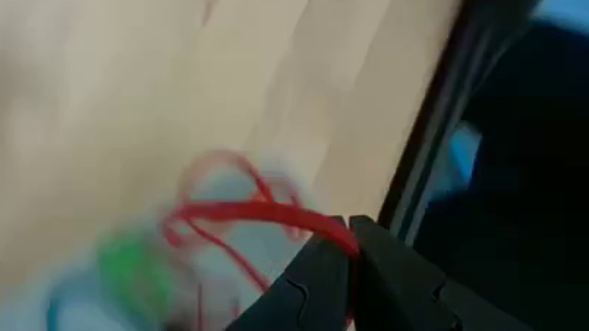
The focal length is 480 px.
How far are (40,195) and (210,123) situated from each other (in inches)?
3.60

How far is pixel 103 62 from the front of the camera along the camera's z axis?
239 mm

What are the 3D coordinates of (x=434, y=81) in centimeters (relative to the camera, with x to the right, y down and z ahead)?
(9.0, -5.4, 30.4)

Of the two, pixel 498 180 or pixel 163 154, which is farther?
pixel 498 180

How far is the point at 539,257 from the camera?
0.323 metres

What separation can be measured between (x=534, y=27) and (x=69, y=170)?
0.300 meters

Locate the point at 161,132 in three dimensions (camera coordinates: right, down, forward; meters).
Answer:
(-0.070, -0.017, 0.249)

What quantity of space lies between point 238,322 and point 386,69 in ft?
0.829

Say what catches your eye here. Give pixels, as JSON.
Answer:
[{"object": "red rubber band", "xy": [258, 211]}]

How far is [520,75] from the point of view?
31.7 centimetres

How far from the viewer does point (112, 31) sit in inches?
9.45

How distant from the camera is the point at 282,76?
0.888 feet

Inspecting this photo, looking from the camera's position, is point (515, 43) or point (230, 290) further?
point (515, 43)

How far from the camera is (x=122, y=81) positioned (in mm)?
242

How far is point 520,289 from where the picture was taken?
31.8 centimetres

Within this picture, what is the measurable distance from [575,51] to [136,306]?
12.74 inches

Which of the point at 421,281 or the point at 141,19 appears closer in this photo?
the point at 421,281

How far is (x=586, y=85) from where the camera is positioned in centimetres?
32.6
